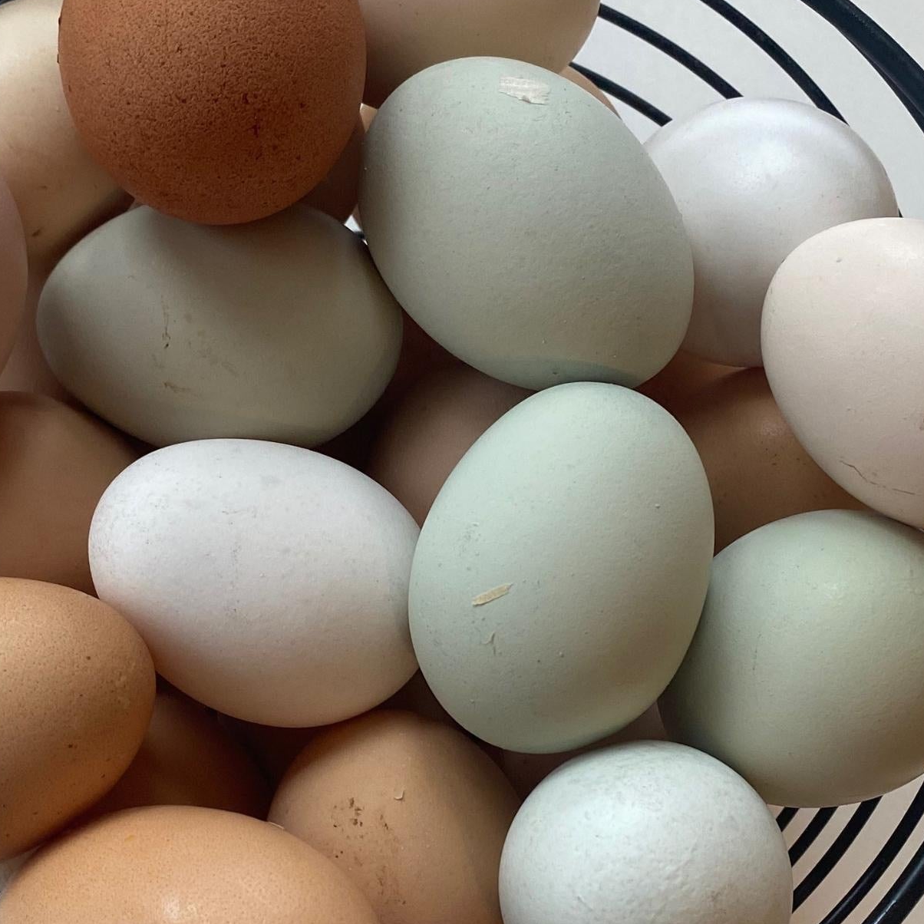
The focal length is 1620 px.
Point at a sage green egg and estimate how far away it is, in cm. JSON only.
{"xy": [564, 570], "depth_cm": 22.5}
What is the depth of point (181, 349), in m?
0.256
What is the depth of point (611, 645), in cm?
22.8
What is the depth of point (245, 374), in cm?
25.7
